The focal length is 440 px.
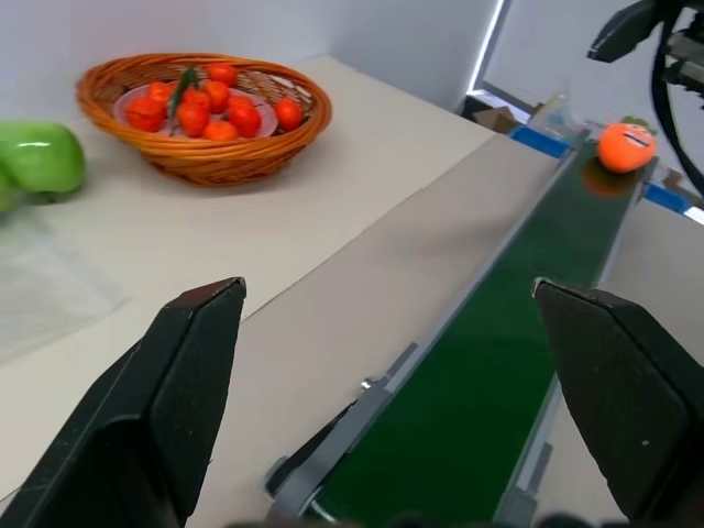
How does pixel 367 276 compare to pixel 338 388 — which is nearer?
pixel 338 388

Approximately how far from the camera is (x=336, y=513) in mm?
199

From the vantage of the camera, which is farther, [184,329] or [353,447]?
[353,447]

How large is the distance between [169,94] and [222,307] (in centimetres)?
46.6

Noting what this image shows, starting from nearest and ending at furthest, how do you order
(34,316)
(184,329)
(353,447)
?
(184,329) < (353,447) < (34,316)

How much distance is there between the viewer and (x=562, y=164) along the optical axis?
513 millimetres

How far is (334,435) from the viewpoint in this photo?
227mm

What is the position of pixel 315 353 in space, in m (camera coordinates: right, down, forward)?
(-0.029, 0.068, 0.333)

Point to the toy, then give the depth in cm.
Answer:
(626, 147), 49.9 cm

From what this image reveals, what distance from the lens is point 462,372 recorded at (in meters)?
0.269

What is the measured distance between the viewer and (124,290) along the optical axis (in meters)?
0.343

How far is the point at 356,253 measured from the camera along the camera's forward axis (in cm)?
42.6

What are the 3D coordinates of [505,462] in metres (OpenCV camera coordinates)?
(0.082, 0.106, 0.230)

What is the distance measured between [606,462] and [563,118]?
1280 millimetres

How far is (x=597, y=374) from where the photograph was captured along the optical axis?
7.9 cm

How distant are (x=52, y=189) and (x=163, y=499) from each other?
0.400 meters

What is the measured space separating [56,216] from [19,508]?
417mm

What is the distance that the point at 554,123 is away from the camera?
45.20 inches
